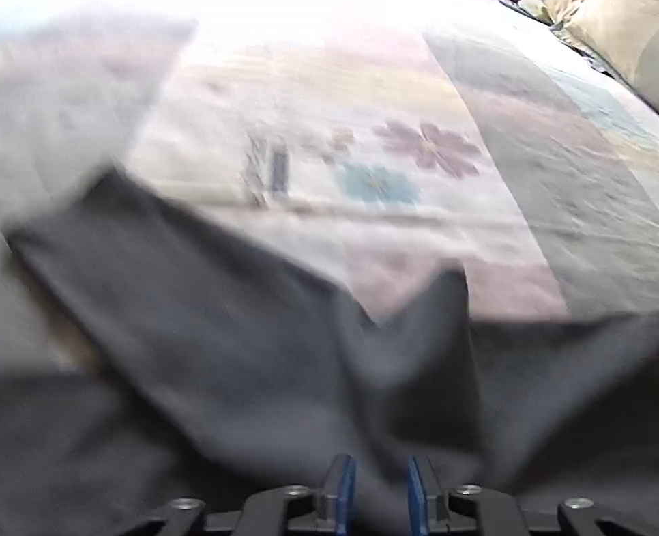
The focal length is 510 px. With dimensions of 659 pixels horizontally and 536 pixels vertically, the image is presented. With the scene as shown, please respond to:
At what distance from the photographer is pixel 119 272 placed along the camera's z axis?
11.27 inches

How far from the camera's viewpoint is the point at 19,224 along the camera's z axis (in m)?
0.302

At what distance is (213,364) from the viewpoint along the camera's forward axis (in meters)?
0.244

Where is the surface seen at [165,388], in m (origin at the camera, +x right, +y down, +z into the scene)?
(-0.080, 0.056, 0.231)

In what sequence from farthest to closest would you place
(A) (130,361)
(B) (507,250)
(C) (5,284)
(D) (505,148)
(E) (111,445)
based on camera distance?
1. (D) (505,148)
2. (B) (507,250)
3. (C) (5,284)
4. (A) (130,361)
5. (E) (111,445)

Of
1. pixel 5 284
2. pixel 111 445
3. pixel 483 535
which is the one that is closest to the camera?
pixel 483 535

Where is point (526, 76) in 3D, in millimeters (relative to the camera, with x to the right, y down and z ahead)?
(316, -329, 762)

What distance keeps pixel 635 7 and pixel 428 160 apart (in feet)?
2.841

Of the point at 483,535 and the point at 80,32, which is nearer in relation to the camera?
the point at 483,535

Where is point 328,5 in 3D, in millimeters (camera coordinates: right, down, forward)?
(-12, -469, 819)

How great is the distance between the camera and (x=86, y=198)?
32.1 centimetres

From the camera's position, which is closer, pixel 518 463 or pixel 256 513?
pixel 256 513

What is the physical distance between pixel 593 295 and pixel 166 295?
1.044 ft

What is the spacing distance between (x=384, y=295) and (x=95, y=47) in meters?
0.491

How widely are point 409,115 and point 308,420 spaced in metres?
0.392

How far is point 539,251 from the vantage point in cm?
39.8

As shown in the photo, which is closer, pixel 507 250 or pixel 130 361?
pixel 130 361

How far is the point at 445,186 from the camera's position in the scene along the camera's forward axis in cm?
44.1

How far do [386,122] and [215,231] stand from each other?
259mm

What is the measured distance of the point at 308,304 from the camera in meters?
0.289

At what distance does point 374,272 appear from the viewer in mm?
340

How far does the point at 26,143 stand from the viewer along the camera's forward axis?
0.377 meters

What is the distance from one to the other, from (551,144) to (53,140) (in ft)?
1.756
